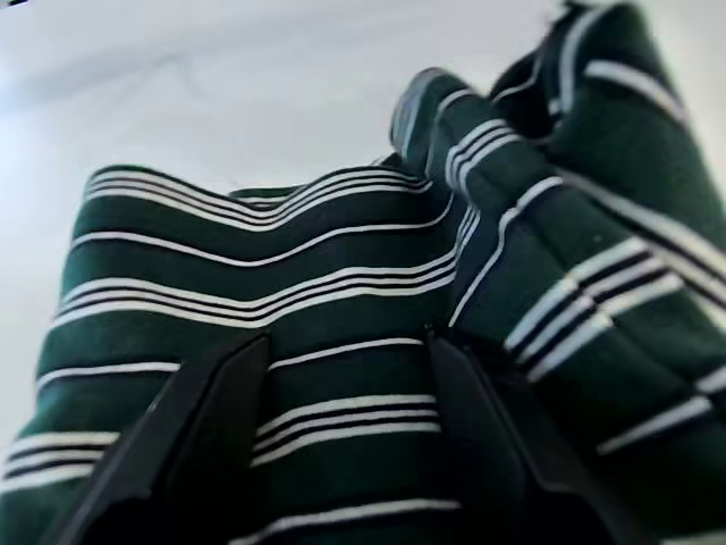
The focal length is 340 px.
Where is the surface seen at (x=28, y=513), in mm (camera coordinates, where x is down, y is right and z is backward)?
(47, -72, -72)

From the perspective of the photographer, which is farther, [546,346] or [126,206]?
[126,206]

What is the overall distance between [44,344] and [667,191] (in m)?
0.16

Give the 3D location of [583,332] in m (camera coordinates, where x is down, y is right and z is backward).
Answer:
(0.007, 0.045, -0.070)

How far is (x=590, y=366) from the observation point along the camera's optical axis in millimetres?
70

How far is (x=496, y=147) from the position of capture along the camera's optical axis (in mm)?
89

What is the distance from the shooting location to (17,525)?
2.79 inches

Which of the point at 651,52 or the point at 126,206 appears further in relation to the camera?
the point at 126,206

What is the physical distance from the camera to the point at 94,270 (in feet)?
0.34

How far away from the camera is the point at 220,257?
0.399 feet

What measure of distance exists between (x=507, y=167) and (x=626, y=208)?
0.03 meters

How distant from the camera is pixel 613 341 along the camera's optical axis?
0.07 metres

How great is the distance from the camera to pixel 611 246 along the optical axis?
0.07 metres

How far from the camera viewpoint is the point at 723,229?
7.6 centimetres

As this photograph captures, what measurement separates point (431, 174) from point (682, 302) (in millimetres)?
76

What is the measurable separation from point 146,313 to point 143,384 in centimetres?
2.2

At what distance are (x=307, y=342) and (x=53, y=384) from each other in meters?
0.07

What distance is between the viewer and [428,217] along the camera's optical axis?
0.382 feet

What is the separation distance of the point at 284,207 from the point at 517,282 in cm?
9.0

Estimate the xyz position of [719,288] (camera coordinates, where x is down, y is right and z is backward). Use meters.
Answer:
(-0.001, 0.077, -0.073)
